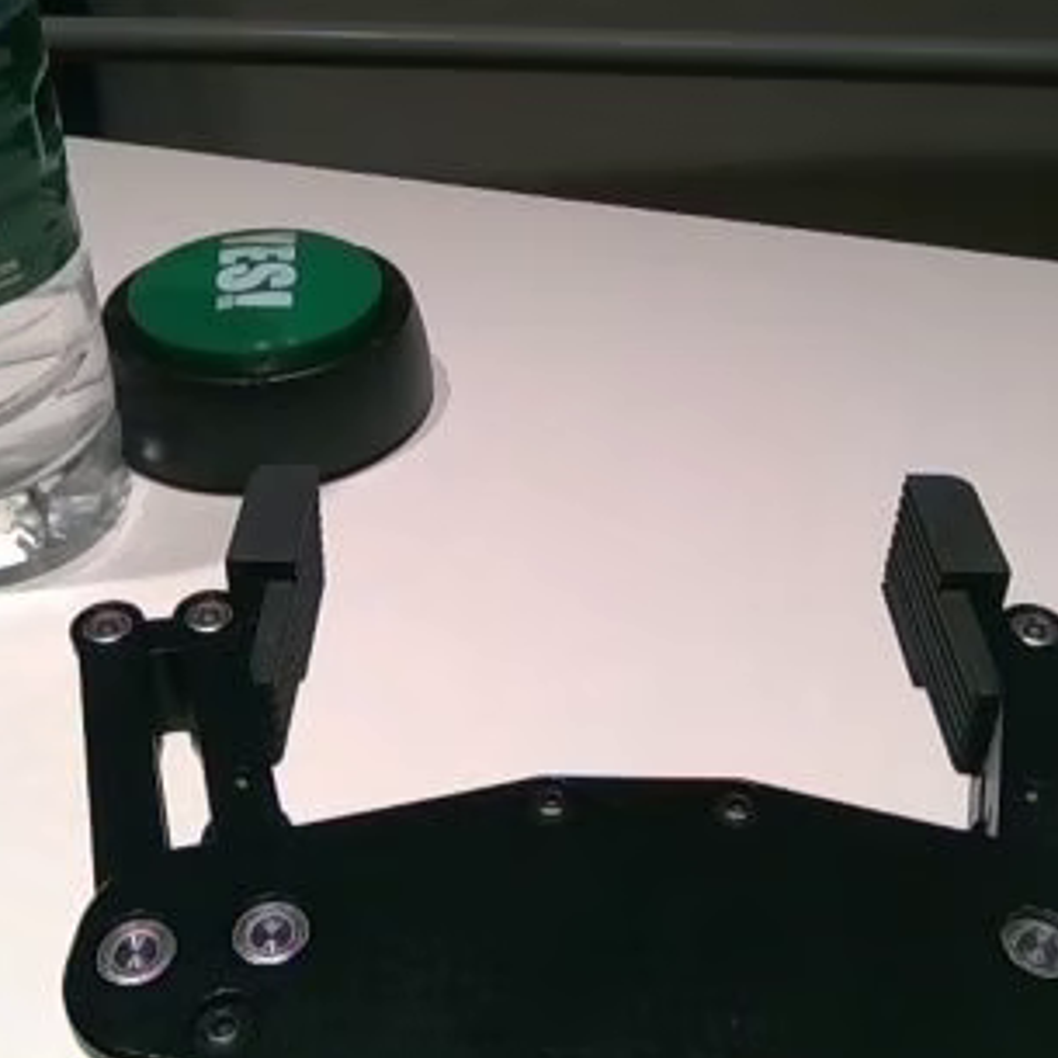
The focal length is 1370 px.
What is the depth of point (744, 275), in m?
0.430
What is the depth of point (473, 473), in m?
0.342
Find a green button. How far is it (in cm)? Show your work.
Pixel: (258, 300)
Edge pixels: (130, 300), (379, 300)
Span in pixels = 379 - 130 = 249 px
Real span ~ 6.3 cm
Depth = focal length * real span / span in pixels = 1370 * 6.3 / 249 = 34.7 cm
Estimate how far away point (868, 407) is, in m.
0.366
